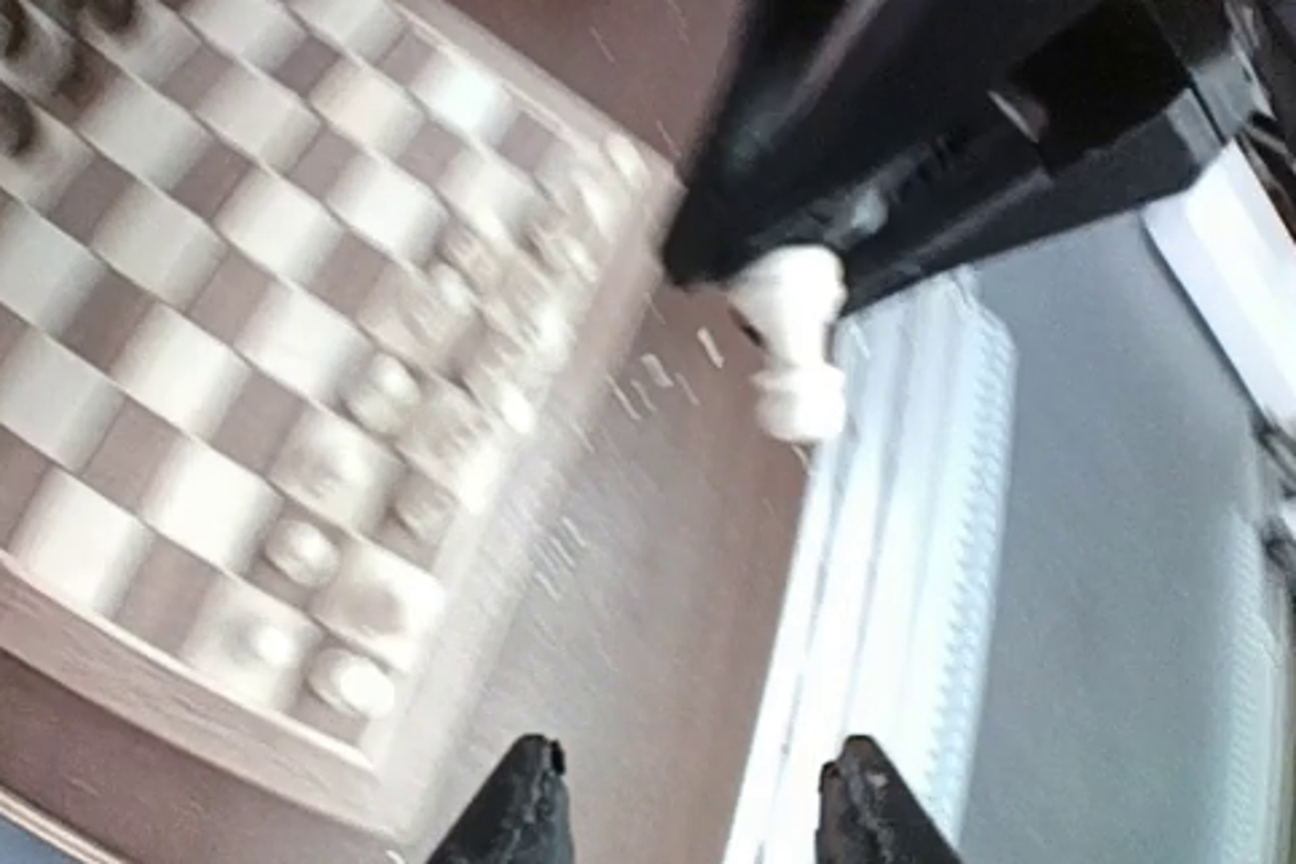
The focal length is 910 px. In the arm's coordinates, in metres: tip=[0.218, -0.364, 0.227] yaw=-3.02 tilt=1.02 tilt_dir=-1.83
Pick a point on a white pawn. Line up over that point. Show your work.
White pawn: pixel (790, 296)
Where the gripper would land: (365, 741)
Offset right in the image ~ 0.016 m
Offset up in the image ~ 0.067 m
Image right, in the arm's axes = (cos(yaw), sin(yaw)) = (cos(-3.02), sin(-3.02)) = (-0.993, -0.121)
Image up, in the arm's axes = (-sin(yaw), cos(yaw)) = (0.121, -0.993)
Move = offset right * image right + offset up * image up = 0.016 * (-0.993, -0.121) + 0.067 * (0.121, -0.993) = (-0.008, -0.068) m
Target = tip + move = (0.218, -0.364) + (-0.008, -0.068) = (0.210, -0.432) m
Distance to move = sqrt((-0.008)**2 + (-0.068)**2) = 0.068 m
Lined up to begin with (within 0.02 m)? 0.068 >= 0.02, so no
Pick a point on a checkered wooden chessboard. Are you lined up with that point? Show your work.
Checkered wooden chessboard: pixel (194, 430)
Where the gripper would land: (365, 741)
Offset right in the image ~ -0.065 m
Offset up in the image ~ 0.084 m
Image right, in the arm's axes = (cos(yaw), sin(yaw)) = (cos(-3.02), sin(-3.02)) = (-0.993, -0.121)
Image up, in the arm's axes = (-sin(yaw), cos(yaw)) = (0.121, -0.993)
Move = offset right * image right + offset up * image up = -0.065 * (-0.993, -0.121) + 0.084 * (0.121, -0.993) = (0.075, -0.076) m
Target = tip + move = (0.218, -0.364) + (0.075, -0.076) = (0.293, -0.440) m
Distance to move = sqrt(0.075**2 + (-0.076)**2) = 0.107 m
Lined up (within 0.02 m)? 0.107 >= 0.02, so no
